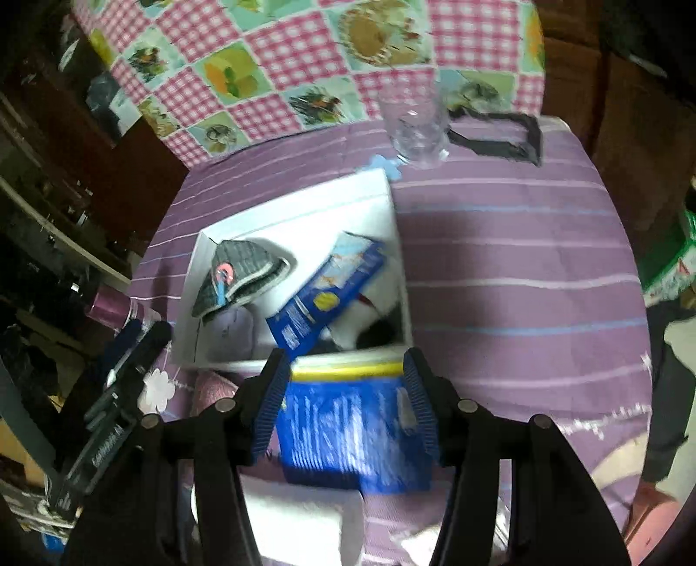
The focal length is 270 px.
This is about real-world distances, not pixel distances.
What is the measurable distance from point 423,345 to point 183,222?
0.505 meters

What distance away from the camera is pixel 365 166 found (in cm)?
33.6

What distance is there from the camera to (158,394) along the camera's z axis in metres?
0.293

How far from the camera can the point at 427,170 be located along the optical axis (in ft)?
0.967

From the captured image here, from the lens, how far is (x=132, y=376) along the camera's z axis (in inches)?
4.61

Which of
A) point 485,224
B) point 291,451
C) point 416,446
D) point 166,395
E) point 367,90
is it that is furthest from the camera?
point 367,90

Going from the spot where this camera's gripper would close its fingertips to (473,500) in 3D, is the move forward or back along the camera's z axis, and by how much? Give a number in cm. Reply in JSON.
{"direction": "back", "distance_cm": 8.8}

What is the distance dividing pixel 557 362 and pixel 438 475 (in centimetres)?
13.2

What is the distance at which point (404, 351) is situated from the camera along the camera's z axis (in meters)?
0.179

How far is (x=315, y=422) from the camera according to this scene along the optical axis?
188mm

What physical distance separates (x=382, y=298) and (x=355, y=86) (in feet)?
1.125

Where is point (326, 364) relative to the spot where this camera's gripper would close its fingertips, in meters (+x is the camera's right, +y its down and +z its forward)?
(-0.015, 0.023, 0.071)

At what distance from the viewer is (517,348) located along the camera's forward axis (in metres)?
0.180

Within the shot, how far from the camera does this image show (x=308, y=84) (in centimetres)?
32.8

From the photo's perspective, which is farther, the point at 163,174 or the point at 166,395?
the point at 163,174

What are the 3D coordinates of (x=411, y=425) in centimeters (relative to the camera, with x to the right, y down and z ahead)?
(4.7, 9.7, 16.6)

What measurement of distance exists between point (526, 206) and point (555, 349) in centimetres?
15.2

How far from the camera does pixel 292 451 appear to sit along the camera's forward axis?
192 mm

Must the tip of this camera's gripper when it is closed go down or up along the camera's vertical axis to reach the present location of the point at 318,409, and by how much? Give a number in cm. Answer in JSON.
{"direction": "down", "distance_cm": 5.7}

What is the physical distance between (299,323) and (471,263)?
162mm

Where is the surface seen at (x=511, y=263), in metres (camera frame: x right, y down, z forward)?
(0.153, -0.022, 0.211)

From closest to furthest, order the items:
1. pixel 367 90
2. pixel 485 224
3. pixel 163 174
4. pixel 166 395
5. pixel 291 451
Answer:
pixel 291 451, pixel 485 224, pixel 166 395, pixel 367 90, pixel 163 174

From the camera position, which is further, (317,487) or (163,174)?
(163,174)

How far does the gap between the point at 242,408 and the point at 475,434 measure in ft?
0.242

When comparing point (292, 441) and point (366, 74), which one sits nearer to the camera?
point (292, 441)

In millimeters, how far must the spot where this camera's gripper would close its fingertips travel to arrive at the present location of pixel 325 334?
83

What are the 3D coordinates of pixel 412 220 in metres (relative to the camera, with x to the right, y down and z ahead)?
(0.071, -0.071, 0.271)
